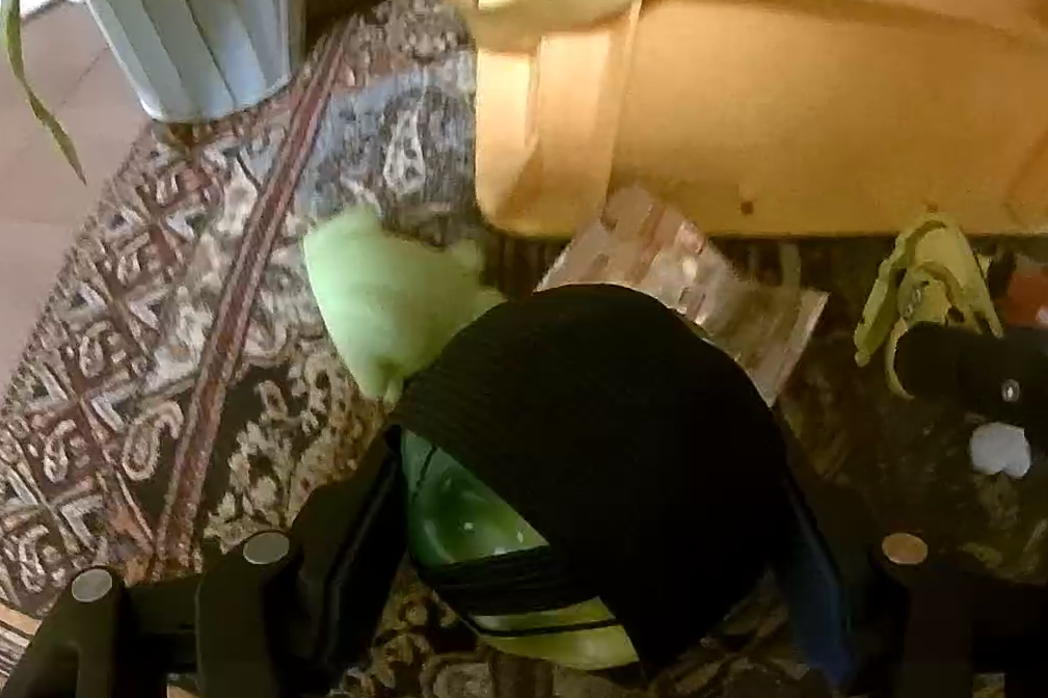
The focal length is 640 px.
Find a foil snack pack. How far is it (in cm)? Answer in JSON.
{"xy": [675, 274], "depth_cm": 18.9}
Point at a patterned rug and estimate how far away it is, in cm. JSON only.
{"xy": [156, 305], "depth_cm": 19.7}
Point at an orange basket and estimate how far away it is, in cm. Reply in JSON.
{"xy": [789, 77], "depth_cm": 20.0}
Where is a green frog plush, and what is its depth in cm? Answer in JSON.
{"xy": [384, 285], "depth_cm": 16.1}
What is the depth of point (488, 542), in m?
0.074
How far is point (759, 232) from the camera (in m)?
0.237
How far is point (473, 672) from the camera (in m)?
0.139
